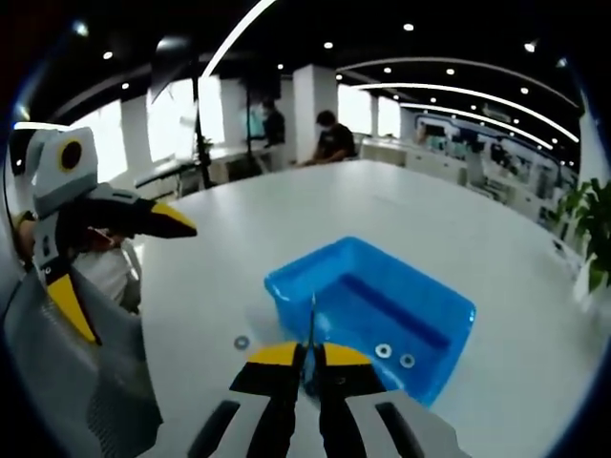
[request] How do the point at [348, 94] and the point at [163, 317] compare, which is closer to the camera?
[reply] The point at [163, 317].
[request] Quick one: depth of the point at [398, 366]?
[reply] 0.14 m.
[request] Depth order question: does the point at [210, 90] come after the point at [386, 275] going away from the camera? True or false?
[reply] True.
[request] Let me know the depth of the point at [157, 124].
[reply] 2.57 m.
[request] What's the depth to the point at [300, 122]?
[reply] 3.60 m.
